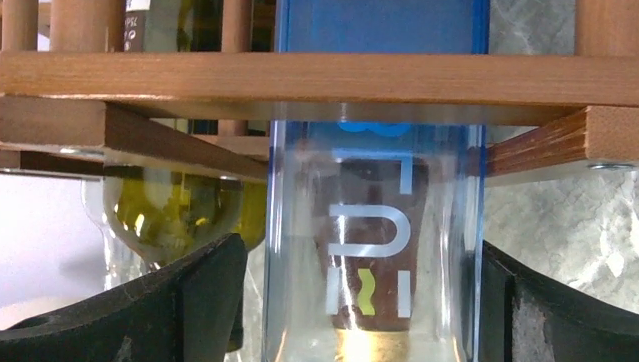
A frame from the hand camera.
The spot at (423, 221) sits 0.111 m from the camera.
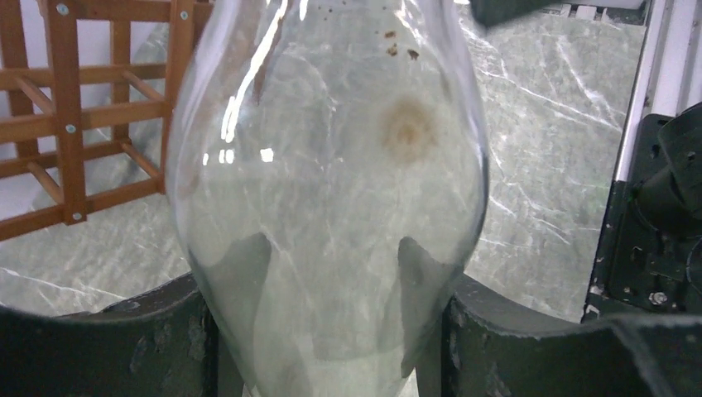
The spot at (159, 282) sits 0.427 m from the camera.
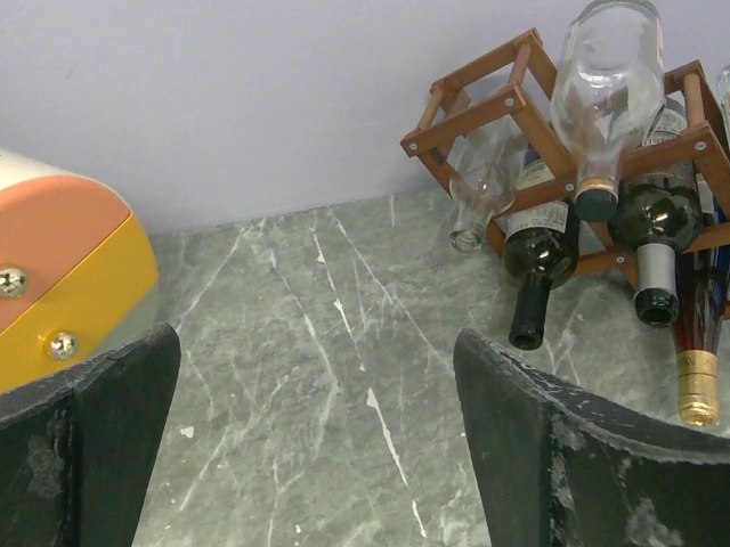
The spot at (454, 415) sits 0.482 m from the camera.
